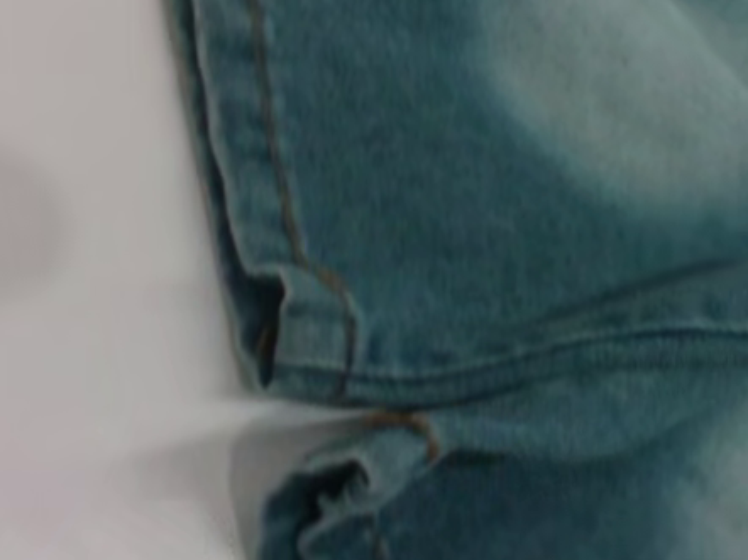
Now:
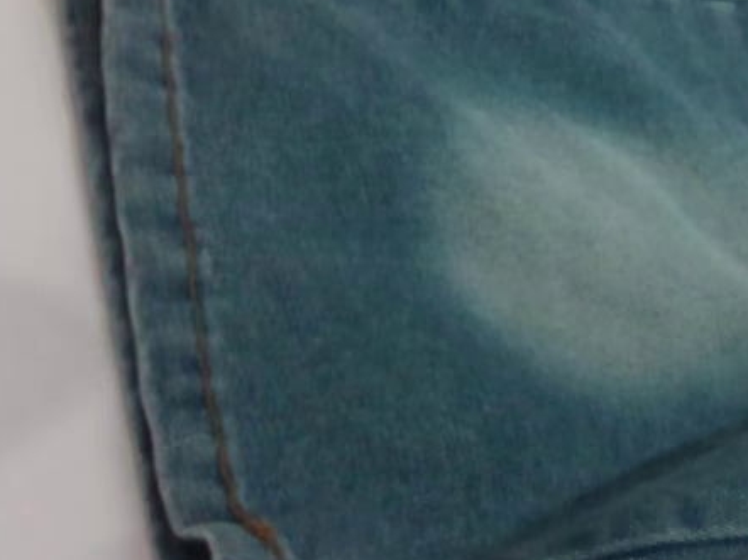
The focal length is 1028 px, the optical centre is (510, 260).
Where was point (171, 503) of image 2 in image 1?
[242, 244]
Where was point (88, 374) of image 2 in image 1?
[159, 118]
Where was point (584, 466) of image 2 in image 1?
[611, 268]
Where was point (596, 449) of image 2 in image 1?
[622, 255]
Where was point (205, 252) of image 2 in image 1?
[268, 19]
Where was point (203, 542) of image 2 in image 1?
[276, 277]
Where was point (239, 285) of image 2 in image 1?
[299, 55]
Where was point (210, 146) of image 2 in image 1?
out of view
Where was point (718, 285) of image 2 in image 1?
[741, 121]
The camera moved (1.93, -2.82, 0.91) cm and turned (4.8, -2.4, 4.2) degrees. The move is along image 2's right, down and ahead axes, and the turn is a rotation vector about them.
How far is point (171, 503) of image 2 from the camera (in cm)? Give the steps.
Same point in image 1: (242, 244)
Lens distortion: small
With the camera's turn undone = (242, 244) rotated by (-4.8, 2.4, -4.2) degrees = (289, 348)
Parallax in y = 348 − 503 = -155 px
Pixels from centre = 348 − 260 = 88 px
Depth = (focal length × move down − pixels from centre × move ahead) ÷ parallax = (1028 × (-2.82) − 88 × 0.91) ÷ (-155) = (-2898.96 − 80.08) ÷ (-155) = -2979.04 ÷ (-155) = 19.2 cm
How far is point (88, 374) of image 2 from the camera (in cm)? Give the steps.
Same point in image 1: (159, 118)
Lens distortion: small
With the camera's turn undone = (159, 118) rotated by (-4.8, 2.4, -4.2) degrees = (203, 230)
Parallax in y = 230 − 374 = -144 px
Pixels from centre = 230 − 260 = -30 px
Depth = (focal length × move down − pixels from centre × move ahead) ÷ parallax = (1028 × (-2.82) − (-30) × 0.91) ÷ (-144) = (-2898.96 − (-27.3)) ÷ (-144) = -2871.66 ÷ (-144) = 19.9 cm
